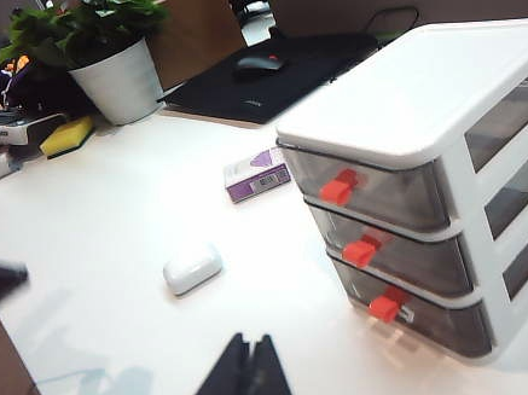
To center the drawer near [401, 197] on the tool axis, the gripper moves 5.8 cm right and 10.0 cm down.
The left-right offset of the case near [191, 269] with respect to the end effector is 10.4 cm left.
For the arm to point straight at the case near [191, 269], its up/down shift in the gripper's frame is 28.7 cm down.
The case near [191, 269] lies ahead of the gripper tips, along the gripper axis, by 31.2 cm.
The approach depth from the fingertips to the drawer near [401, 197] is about 17.9 cm.
